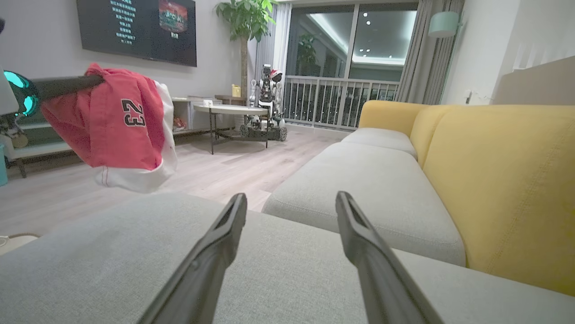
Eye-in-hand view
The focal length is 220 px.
Is the garment located at column 110, row 119 too wide to grasp if the fingers open to 400 millimeters?
[A] No
[B] Yes
A
Would a person carrying the garment located at column 110, row 119 over to the yellow back cushion located at column 500, row 165 have to move it toward the right or the left side of the photo?
[A] right
[B] left
A
The garment located at column 110, row 119 is fixed in place. Closer to the camera or farther from it: which way does the yellow back cushion located at column 500, row 165 have to go to reach it?
[A] farther
[B] closer
B
